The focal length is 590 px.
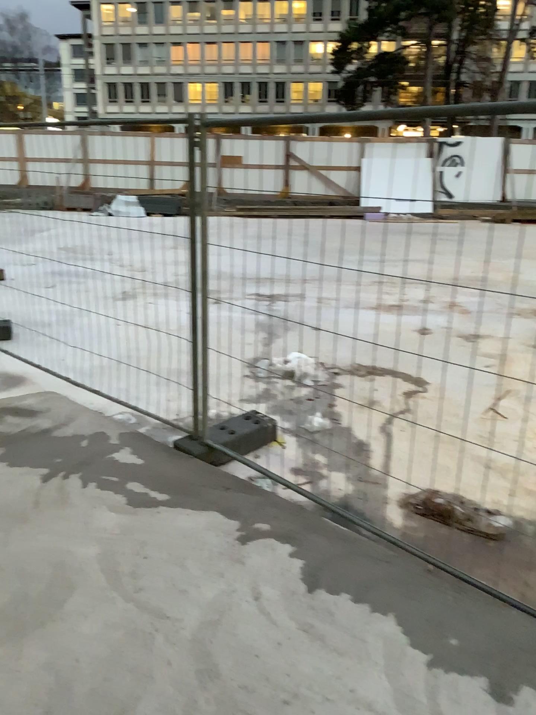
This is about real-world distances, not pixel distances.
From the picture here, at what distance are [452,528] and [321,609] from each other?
41.2 inches

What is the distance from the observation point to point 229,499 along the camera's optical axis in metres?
2.97

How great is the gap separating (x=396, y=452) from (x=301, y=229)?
1.73 meters

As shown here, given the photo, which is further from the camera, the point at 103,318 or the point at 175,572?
the point at 103,318

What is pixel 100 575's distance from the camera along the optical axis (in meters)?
2.37

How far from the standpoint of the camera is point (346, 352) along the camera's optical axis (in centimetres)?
264

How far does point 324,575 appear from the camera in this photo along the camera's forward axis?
2369mm

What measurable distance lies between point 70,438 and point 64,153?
1.85 metres

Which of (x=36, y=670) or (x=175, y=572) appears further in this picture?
(x=175, y=572)

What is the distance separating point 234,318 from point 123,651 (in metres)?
1.70

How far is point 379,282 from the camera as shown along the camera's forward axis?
7.94 feet

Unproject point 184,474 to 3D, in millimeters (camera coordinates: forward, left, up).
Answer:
(3246, 453, -686)

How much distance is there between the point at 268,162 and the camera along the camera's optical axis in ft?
9.22

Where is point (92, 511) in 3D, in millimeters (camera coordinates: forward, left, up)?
(2863, 844, -780)

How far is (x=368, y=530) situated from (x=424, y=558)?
0.37m

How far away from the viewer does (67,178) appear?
3.95m

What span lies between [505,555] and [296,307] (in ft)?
4.93

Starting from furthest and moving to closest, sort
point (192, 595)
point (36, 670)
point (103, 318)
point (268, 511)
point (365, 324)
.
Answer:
point (103, 318) > point (268, 511) > point (365, 324) > point (192, 595) > point (36, 670)

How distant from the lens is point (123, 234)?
12.2 ft

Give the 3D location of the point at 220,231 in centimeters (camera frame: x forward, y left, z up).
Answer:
(313, 25, 62)

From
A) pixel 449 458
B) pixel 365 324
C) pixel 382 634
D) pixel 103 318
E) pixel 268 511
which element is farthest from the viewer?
pixel 103 318

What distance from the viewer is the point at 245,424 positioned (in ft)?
11.2

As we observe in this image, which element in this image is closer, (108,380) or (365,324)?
(365,324)
